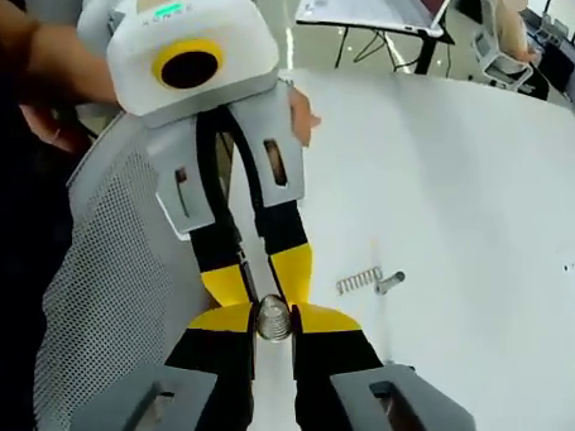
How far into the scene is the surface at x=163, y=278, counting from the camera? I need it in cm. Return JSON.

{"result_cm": 25.4}

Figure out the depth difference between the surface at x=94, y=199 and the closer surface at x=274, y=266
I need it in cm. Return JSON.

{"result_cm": 4.9}

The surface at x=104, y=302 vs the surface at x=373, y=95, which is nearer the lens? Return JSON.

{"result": "surface at x=104, y=302"}

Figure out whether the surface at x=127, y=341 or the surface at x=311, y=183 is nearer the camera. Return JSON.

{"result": "surface at x=127, y=341"}

